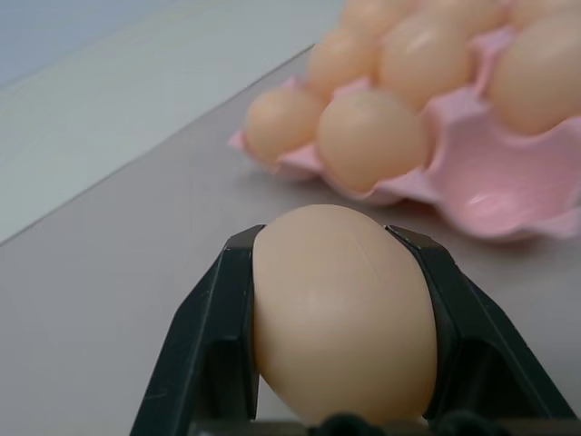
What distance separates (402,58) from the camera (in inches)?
5.64

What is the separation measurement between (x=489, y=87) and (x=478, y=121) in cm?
2.1

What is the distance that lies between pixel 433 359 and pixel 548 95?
0.107 meters

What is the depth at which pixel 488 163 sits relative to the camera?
12.8 centimetres

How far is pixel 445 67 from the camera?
0.455 ft

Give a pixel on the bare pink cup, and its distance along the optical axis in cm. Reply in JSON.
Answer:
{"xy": [507, 185], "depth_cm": 12.5}

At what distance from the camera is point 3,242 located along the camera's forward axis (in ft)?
0.685

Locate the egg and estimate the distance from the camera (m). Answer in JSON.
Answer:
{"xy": [340, 314], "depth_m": 0.061}

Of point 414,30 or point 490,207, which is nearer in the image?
point 490,207

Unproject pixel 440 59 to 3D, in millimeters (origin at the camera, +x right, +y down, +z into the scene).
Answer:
(59, -63, 139)

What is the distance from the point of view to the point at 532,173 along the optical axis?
0.122 meters

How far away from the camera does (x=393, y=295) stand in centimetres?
6.4

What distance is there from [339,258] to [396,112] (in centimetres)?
7.8

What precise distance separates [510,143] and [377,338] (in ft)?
0.343

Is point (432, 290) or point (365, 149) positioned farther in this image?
point (365, 149)

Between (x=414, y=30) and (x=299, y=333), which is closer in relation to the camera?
(x=299, y=333)

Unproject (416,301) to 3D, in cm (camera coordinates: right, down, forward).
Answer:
(2.3, 1.5, 6.5)

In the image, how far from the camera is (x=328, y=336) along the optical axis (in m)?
0.061

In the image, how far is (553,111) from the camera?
0.119m
